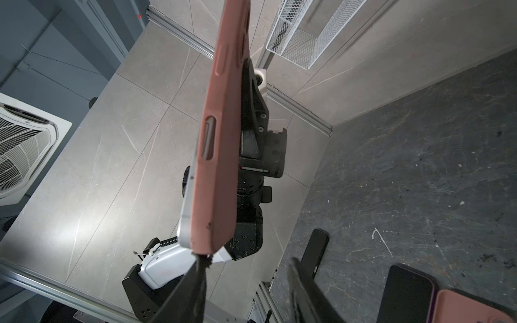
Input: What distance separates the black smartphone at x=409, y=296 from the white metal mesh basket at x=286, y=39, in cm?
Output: Around 54.7 centimeters, point to point.
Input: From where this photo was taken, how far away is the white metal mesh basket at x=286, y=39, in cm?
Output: About 45.1 centimeters.
